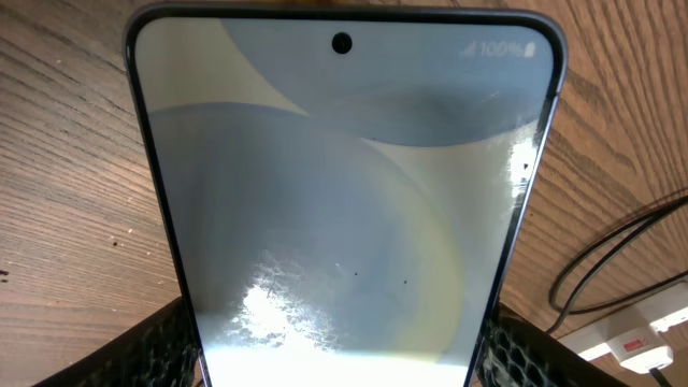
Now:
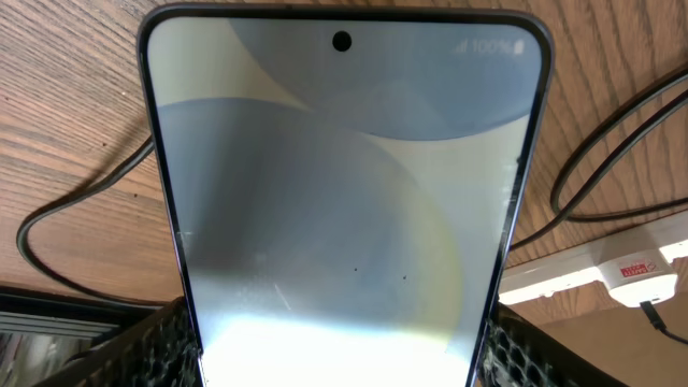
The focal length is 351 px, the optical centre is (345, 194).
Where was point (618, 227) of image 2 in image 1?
[614, 309]
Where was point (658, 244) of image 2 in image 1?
[648, 320]
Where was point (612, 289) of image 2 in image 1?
[622, 361]
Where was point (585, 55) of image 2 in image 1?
[539, 246]
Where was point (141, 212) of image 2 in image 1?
hidden
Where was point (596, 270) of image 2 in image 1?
[605, 346]
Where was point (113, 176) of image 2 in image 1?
hidden
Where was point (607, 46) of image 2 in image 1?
[551, 241]
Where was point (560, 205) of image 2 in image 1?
[560, 305]
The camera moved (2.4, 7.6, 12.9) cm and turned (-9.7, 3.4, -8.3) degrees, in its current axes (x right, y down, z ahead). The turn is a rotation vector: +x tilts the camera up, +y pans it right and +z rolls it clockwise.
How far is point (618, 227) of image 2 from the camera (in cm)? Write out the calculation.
Same point in image 1: (614, 309)
Lens distortion: small
Corrected for the turn = (614, 309) rotated by (9.7, -3.4, 8.3) degrees = (558, 276)
Parallax in x = 558 - 618 = -60 px
Pixels from centre = 558 - 345 = 213 px
Depth = (focal length × move right - pixels from centre × move ahead) / parallax = (351 × 2.4 - 213 × 12.9) / (-60) = (842.4 - 2747.7) / (-60) = -1905.3 / (-60) = 31.8 cm
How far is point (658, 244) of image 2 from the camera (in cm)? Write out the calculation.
Same point in image 1: (648, 320)
Lens distortion: small
Corrected for the turn = (648, 320) rotated by (9.7, -3.4, 8.3) degrees = (584, 289)
Parallax in x = 584 - 658 = -74 px
Pixels from centre = 584 - 345 = 239 px
Depth = (focal length × move right - pixels from centre × move ahead) / parallax = (351 × 2.4 - 239 × 12.9) / (-74) = (842.4 - 3083.1) / (-74) = -2240.7 / (-74) = 30.3 cm
